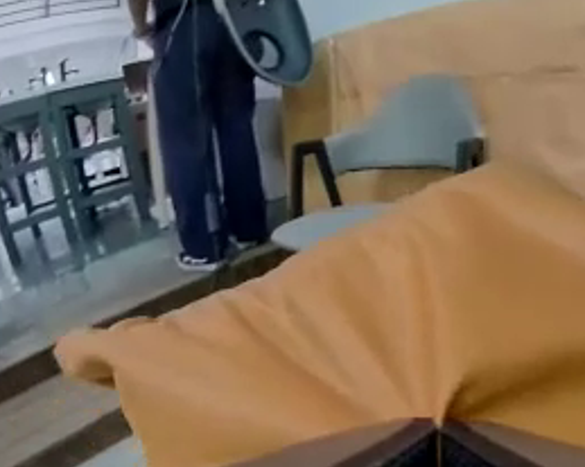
### dist the surface at column 190, row 262 to the surface at column 382, row 109, in centimeters?
~92.9 cm

### How much distance lies between the surface at column 290, row 82 and the surface at column 549, row 14, point to point, in centimeters?
~82.9 cm

### What's the length of the vector from the surface at column 373, row 188 to the surface at column 344, row 118, in centimeters?
~31.0 cm

